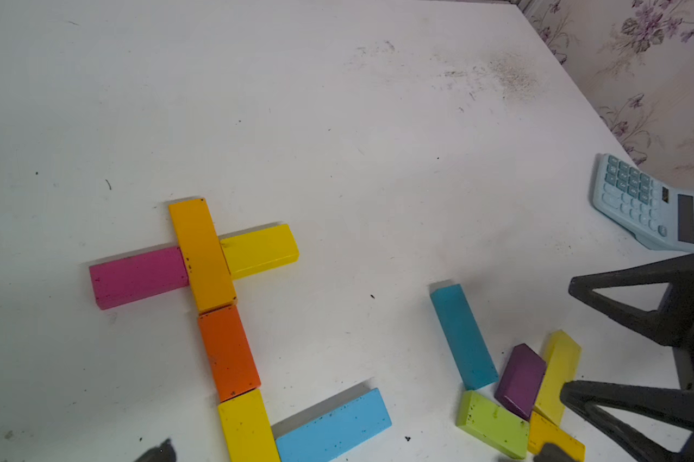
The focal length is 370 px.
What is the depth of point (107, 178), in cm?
30.5
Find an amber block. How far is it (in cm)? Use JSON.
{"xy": [202, 255], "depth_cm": 28.9}
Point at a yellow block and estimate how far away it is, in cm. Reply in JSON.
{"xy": [262, 250], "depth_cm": 30.8}
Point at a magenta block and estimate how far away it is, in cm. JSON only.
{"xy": [137, 277], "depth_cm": 26.7}
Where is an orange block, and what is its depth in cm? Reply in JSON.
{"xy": [229, 353], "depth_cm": 26.7}
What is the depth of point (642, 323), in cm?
26.4
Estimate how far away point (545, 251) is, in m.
0.44
